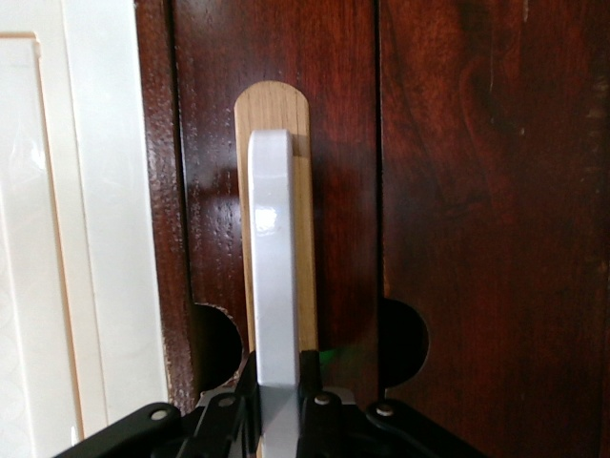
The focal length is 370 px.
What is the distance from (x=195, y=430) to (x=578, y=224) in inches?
6.54

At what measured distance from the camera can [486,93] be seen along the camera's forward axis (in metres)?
0.148

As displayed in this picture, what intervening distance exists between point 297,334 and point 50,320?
115 millimetres

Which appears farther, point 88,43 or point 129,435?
point 88,43

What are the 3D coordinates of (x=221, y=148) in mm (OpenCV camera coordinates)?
(-35, -35, 151)

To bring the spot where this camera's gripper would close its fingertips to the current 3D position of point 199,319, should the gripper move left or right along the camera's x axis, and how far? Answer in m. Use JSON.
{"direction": "left", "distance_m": 0.036}

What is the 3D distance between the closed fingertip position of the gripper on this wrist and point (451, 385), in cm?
7.8

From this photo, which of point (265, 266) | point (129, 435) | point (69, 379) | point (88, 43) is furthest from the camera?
point (69, 379)

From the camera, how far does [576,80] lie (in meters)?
0.147

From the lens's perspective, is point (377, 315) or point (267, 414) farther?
point (377, 315)

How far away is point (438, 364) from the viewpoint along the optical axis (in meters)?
0.164

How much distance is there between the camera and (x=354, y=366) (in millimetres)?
163

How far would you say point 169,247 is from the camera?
15.8 cm

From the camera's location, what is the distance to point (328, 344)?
162 millimetres

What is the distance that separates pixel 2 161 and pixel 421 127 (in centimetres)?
17.4

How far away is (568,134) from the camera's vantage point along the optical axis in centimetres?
15.0

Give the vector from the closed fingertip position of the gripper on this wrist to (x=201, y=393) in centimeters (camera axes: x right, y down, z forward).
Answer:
(-3.6, 2.0, 0.4)

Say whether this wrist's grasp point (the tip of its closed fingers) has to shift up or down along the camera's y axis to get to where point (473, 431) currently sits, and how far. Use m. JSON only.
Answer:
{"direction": "down", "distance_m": 0.038}

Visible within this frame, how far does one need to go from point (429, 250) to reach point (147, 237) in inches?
4.73

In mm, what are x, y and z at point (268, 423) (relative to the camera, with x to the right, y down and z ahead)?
(-14, 67, 131)

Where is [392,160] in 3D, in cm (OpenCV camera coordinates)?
(3.4, -3.0, 15.1)

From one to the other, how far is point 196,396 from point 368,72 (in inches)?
6.23

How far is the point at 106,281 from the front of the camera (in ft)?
0.526

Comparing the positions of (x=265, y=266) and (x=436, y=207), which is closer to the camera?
(x=265, y=266)

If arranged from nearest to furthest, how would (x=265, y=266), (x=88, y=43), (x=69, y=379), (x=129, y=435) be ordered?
1. (x=129, y=435)
2. (x=265, y=266)
3. (x=88, y=43)
4. (x=69, y=379)

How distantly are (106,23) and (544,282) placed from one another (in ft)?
0.690

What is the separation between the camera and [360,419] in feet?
0.368
